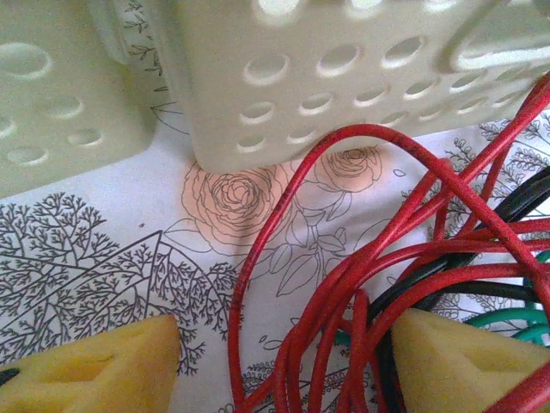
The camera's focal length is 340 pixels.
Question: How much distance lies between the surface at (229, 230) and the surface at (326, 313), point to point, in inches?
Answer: 1.6 in.

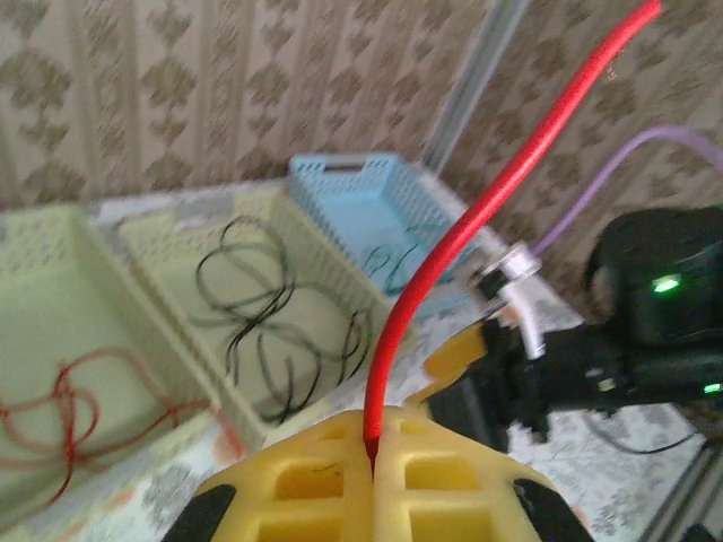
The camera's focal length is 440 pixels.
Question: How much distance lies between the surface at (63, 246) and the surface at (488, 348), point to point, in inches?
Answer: 18.1 in.

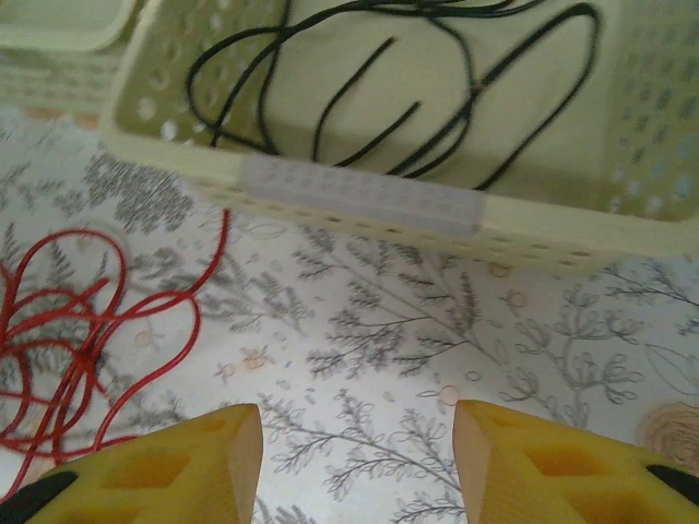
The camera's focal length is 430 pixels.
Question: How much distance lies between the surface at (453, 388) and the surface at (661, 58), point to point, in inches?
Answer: 6.3 in.

